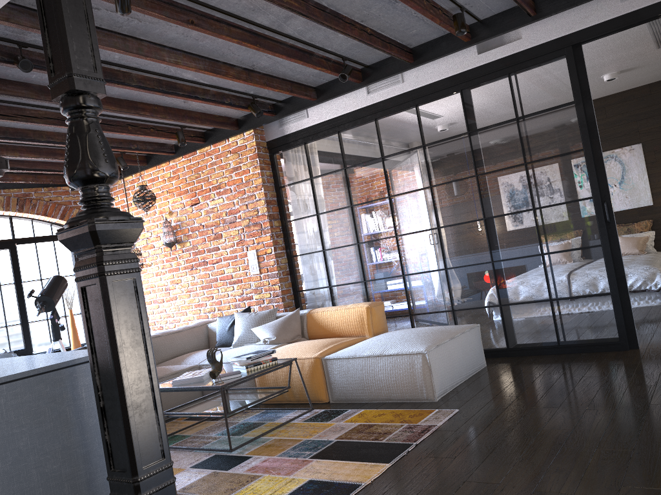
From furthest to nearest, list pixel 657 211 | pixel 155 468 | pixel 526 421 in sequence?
pixel 657 211, pixel 526 421, pixel 155 468

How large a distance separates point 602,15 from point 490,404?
2.96 meters

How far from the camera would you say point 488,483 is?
7.85 feet

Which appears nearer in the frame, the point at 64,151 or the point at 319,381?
the point at 319,381

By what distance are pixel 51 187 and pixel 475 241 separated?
5.45 metres

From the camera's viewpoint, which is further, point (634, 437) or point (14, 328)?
point (14, 328)

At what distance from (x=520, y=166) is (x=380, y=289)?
67.6 inches

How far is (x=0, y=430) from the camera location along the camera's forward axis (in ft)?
5.73

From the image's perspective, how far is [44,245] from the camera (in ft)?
135

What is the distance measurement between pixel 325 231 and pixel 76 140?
4.09m

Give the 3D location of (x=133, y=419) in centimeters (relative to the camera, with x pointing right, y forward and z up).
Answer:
(-60, 176, -52)

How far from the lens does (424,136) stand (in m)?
5.13

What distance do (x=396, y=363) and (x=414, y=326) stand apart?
4.68 ft

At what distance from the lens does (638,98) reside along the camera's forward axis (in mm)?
7850

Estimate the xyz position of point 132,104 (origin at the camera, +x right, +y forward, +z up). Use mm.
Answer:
(-1715, 4947, 1268)

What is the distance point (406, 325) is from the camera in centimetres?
537

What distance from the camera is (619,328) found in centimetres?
434

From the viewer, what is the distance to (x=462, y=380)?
4.22 metres

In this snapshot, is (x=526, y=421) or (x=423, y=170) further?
(x=423, y=170)

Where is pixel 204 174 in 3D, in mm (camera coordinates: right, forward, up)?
(-1411, 6435, 865)

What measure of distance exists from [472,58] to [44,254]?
139ft

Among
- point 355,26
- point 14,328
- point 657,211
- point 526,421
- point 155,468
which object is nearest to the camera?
point 155,468

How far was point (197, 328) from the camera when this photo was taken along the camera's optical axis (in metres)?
6.04
